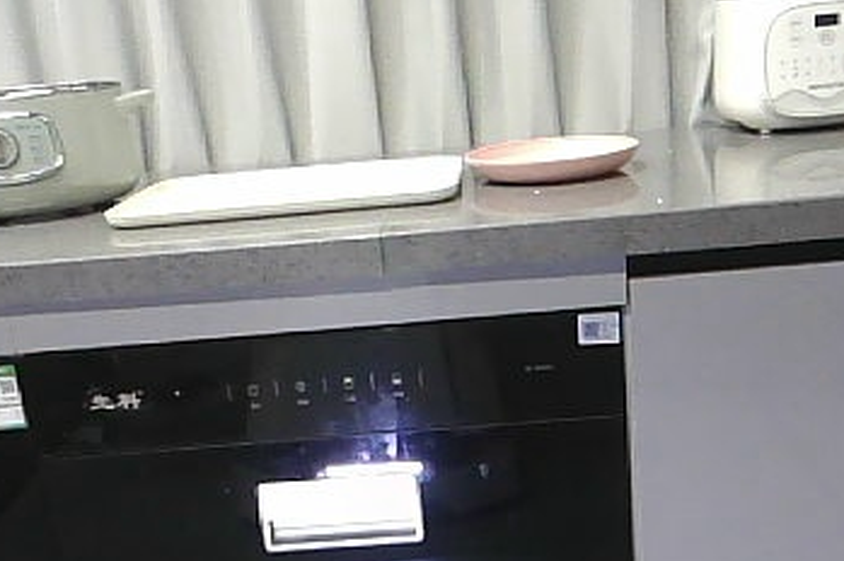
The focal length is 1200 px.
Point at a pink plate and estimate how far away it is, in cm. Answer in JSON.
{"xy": [596, 155], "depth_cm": 128.2}
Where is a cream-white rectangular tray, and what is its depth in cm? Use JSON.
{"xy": [390, 180], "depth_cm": 137.8}
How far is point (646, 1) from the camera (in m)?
1.636
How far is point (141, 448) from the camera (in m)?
1.204
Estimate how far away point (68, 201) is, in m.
1.359
